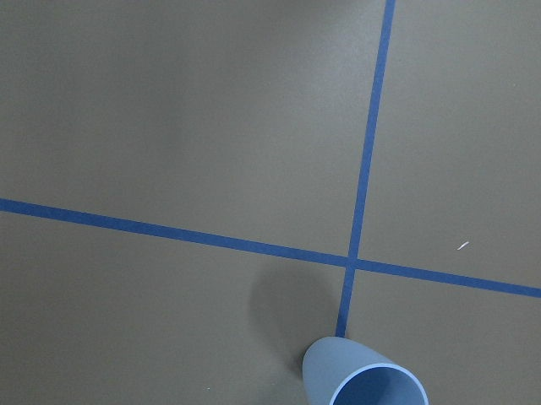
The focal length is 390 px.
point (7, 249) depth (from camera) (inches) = 12.8
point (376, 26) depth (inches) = 15.7
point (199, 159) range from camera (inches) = 14.1
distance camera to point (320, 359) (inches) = 12.9
